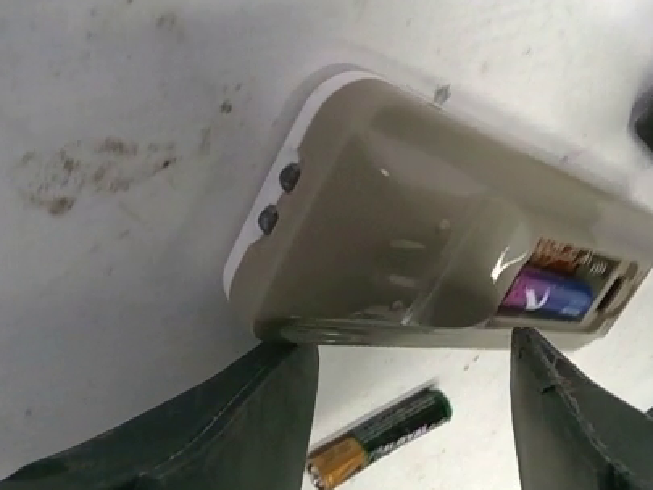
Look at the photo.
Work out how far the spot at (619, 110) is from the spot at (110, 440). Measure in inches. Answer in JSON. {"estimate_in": 5.7}
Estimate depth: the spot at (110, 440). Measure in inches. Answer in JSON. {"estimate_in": 3.5}
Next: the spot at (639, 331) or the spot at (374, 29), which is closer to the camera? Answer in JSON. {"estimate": "spot at (374, 29)"}
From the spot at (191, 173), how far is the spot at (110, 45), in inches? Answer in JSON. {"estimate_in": 1.0}
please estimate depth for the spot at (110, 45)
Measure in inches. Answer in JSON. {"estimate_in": 3.9}
